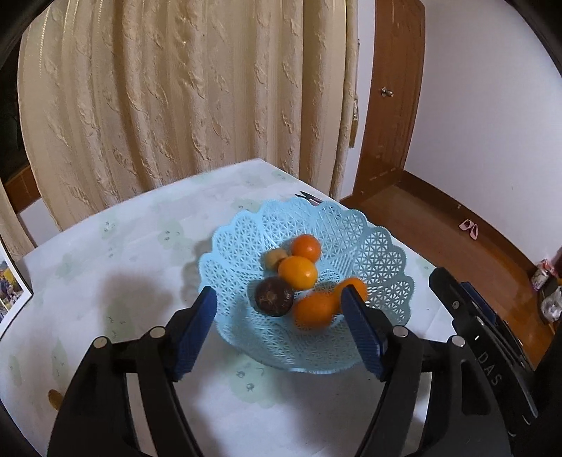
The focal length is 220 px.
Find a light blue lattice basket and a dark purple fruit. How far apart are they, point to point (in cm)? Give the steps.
Light blue lattice basket: pixel (379, 257), depth ≈ 23.9 cm
Dark purple fruit: pixel (274, 296), depth ≈ 20.5 cm
Difference across the image ≈ 13.0 cm
Depth difference = 23.9 − 20.5 = 3.4 cm
Distance = √(difference across the image² + depth difference²) = √(13.0² + 3.4²) = 13.4 cm
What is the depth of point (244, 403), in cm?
14.7
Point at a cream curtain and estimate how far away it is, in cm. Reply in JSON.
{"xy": [176, 105], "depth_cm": 49.7}
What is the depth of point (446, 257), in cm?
133.7
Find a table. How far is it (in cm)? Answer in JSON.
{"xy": [123, 264], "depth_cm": 26.0}
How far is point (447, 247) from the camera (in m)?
1.428
